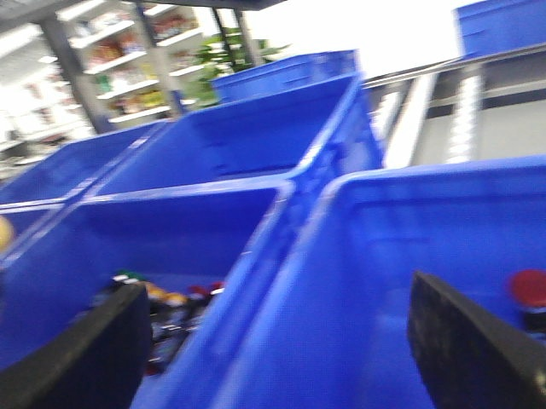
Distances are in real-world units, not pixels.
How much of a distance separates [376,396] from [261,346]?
6.54 inches

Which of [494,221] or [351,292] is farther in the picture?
[351,292]

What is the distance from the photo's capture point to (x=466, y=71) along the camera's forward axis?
2.950ft

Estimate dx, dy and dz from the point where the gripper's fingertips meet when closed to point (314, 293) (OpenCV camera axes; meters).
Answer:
(0.031, 0.050, 0.231)

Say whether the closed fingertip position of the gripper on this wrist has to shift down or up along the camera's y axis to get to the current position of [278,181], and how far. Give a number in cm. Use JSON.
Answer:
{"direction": "up", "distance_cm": 4.7}

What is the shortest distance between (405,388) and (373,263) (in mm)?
123

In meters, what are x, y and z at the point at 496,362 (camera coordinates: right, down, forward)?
(0.039, 0.030, 0.075)

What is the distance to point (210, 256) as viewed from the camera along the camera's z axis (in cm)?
61.0

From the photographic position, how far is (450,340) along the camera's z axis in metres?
0.093

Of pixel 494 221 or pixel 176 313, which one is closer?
pixel 494 221

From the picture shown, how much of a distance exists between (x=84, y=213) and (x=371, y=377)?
1.671ft

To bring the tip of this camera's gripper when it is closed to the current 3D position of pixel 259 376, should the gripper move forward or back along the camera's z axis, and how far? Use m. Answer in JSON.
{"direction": "forward", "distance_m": 0.171}

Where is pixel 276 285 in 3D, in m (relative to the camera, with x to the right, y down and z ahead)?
(0.000, 0.072, 0.331)

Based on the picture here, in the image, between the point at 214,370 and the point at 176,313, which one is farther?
the point at 176,313

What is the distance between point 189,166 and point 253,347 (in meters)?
0.695

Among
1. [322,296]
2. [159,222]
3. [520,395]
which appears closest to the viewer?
[520,395]

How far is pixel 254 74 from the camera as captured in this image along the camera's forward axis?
154.6cm

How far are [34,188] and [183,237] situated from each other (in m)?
0.658

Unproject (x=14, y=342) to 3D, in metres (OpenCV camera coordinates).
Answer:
(-0.377, 0.211, 0.605)

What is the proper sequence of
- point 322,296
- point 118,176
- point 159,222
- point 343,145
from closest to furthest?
point 322,296 < point 343,145 < point 159,222 < point 118,176

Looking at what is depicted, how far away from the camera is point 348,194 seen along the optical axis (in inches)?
16.37

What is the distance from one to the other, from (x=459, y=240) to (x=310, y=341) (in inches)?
6.94

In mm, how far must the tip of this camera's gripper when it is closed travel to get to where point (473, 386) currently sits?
51

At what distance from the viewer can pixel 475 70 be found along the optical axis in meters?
0.892

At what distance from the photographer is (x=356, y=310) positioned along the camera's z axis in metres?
0.411

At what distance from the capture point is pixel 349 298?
40.1 cm

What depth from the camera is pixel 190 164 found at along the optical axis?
0.945 m
